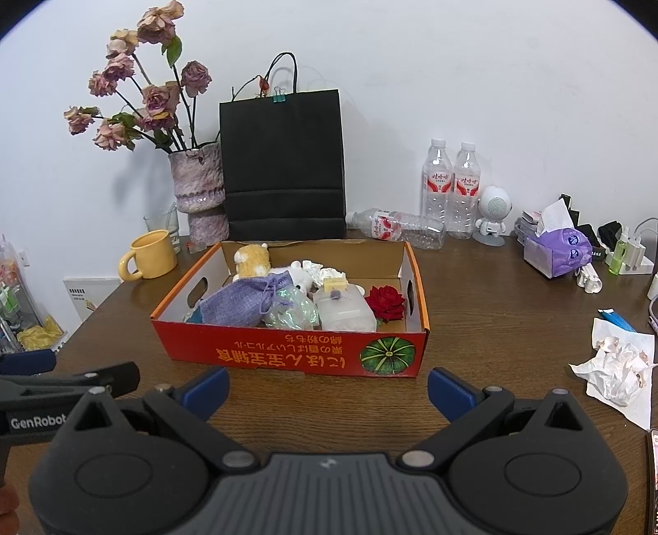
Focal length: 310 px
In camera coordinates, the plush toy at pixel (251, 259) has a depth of 45 cm.
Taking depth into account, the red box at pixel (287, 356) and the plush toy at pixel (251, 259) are 19 cm apart.
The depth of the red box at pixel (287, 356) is 33 cm.
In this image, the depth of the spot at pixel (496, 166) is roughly 60 cm.
